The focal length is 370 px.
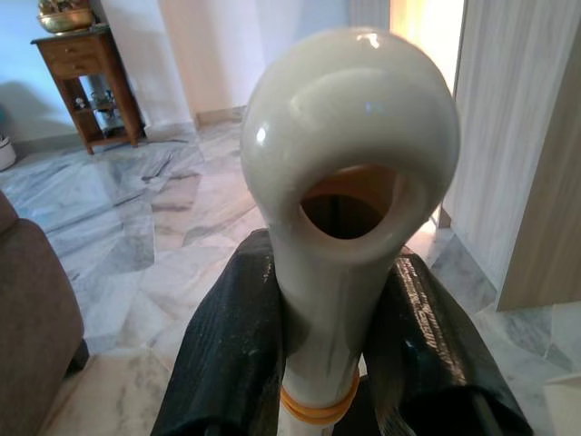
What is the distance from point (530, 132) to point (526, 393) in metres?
0.561

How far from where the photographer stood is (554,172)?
29.53 inches

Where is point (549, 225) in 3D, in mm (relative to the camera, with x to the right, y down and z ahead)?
(566, 25, 825)

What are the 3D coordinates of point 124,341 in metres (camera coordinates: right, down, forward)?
(-0.486, 0.362, 1.048)

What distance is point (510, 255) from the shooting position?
869mm

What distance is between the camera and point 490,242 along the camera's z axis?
3.155 feet

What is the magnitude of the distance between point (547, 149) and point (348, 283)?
831mm

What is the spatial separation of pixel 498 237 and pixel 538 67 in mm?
402

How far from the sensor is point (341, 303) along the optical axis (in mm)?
66

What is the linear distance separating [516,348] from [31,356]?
3.581 ft

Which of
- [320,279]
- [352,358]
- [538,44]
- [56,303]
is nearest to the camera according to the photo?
[320,279]

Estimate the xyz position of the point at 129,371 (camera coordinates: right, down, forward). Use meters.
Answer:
(-0.435, 0.411, 0.963)

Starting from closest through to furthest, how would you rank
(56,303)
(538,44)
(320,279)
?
1. (320,279)
2. (538,44)
3. (56,303)

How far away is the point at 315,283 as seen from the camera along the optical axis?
0.064 metres

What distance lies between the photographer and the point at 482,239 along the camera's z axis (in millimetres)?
1006

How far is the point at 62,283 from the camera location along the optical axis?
2.855 feet

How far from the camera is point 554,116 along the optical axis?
2.254 ft

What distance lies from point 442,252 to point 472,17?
2.187ft

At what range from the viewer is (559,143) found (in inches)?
28.06

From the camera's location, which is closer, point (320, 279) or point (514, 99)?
point (320, 279)

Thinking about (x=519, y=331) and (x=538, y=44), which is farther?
(x=519, y=331)

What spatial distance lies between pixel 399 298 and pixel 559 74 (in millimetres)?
782

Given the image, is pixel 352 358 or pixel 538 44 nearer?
pixel 352 358
